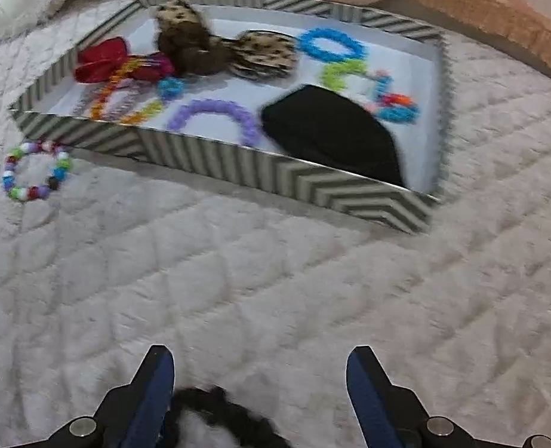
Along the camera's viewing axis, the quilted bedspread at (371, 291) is 18.6 centimeters out.
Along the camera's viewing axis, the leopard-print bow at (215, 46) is 27.7 centimeters out.
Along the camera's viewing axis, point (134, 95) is 27.8 centimeters out.
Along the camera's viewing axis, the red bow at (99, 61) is 27.1 centimeters out.
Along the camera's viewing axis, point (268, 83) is 28.6 centimeters out.
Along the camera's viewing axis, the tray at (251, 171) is 20.8 centimeters out.
